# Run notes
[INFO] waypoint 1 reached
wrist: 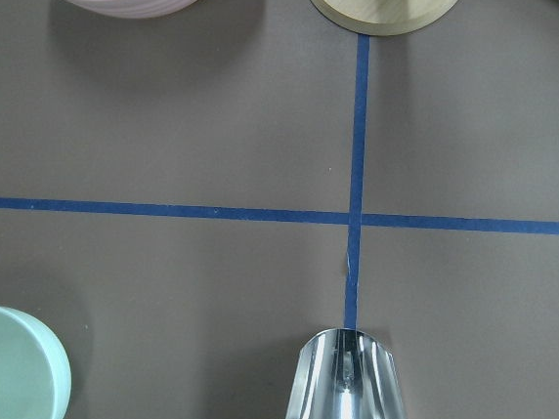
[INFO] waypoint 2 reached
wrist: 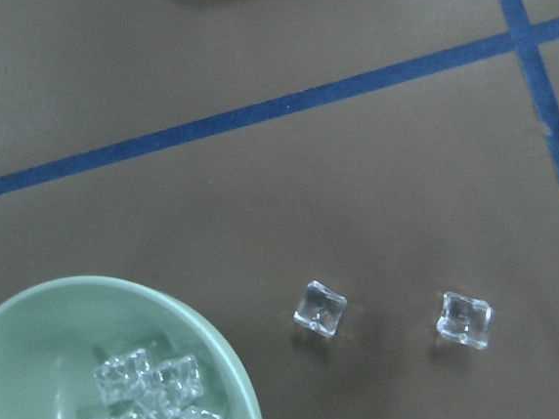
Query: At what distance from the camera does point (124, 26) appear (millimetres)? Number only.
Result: 249
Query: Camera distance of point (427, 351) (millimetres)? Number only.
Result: 199
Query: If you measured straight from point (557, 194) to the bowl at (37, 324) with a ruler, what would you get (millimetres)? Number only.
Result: 232
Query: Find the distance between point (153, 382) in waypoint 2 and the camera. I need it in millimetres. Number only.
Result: 216
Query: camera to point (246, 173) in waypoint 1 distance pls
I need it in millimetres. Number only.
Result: 386
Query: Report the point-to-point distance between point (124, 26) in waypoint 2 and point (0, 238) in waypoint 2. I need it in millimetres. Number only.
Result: 133
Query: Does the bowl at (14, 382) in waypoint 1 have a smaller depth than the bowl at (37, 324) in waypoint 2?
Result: no
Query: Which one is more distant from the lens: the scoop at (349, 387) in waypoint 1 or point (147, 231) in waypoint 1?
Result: point (147, 231) in waypoint 1
